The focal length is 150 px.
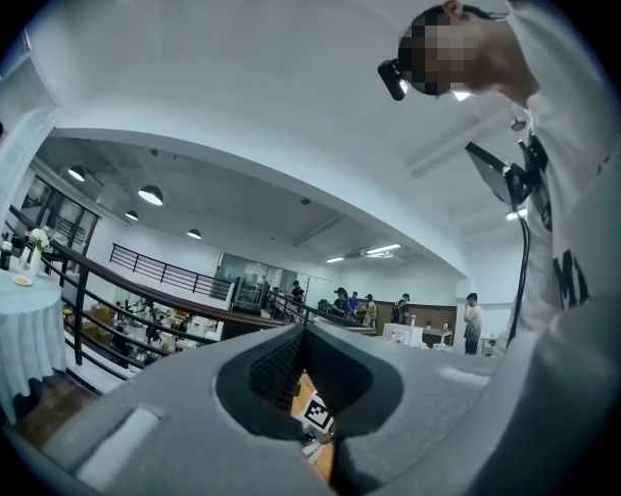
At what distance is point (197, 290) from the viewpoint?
191.86 inches

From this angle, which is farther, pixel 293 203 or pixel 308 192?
pixel 293 203

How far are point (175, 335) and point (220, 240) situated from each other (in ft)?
16.72

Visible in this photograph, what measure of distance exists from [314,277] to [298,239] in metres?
1.61

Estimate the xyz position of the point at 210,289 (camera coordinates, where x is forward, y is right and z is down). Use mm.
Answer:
(5148, -3787, 1570)

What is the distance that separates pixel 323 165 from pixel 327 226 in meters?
3.31

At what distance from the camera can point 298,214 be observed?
15.077 feet

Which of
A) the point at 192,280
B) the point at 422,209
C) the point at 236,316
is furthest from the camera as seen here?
the point at 192,280

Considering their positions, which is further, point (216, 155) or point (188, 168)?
point (188, 168)

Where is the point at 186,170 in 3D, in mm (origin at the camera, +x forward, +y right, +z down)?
(3115, -3207, -2028)

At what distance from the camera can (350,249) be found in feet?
18.80

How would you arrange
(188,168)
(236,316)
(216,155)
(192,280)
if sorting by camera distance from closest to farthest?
1. (236,316)
2. (216,155)
3. (188,168)
4. (192,280)

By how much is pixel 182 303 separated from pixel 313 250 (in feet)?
18.18

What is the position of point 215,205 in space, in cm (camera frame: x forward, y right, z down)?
(468.1, -325.3, -146.6)

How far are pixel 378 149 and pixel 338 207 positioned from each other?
1.39 meters

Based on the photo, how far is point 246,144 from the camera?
1.14 meters

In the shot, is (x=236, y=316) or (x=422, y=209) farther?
(x=422, y=209)

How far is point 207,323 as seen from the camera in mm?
5108

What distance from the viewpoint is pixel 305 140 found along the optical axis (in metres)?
1.45

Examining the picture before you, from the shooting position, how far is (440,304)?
131.78 inches

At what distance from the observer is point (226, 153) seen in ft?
3.46

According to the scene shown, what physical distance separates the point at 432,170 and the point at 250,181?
381.9cm

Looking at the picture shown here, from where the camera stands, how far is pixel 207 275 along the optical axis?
5130mm
